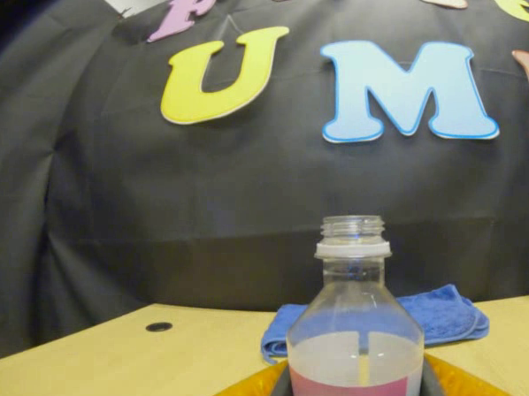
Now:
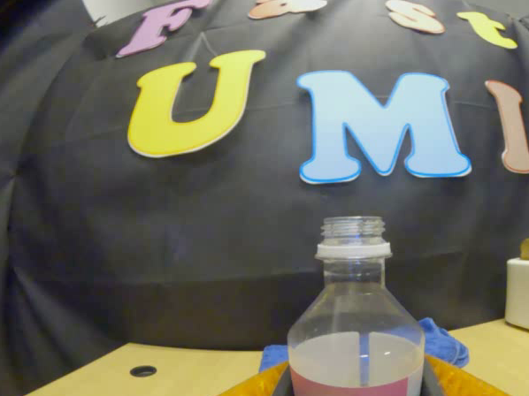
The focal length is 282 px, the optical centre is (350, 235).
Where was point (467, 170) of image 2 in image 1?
[495, 132]
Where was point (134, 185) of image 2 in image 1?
[165, 149]
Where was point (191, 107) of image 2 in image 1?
[219, 79]
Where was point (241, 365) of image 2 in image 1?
[255, 324]
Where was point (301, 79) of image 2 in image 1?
[324, 50]
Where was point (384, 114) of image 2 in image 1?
[407, 79]
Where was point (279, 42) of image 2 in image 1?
[302, 19]
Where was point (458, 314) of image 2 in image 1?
[485, 282]
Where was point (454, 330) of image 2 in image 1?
[478, 301]
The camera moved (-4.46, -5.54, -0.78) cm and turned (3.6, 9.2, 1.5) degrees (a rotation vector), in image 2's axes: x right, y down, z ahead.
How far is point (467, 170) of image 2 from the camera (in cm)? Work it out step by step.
Match in image 1: (495, 132)
Lens distortion: too large to triangulate
Depth by eye ≈ 59.4 cm
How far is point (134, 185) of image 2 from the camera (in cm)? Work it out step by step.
Match in image 1: (165, 149)
Lens distortion: too large to triangulate
Depth by eye ≈ 47.5 cm
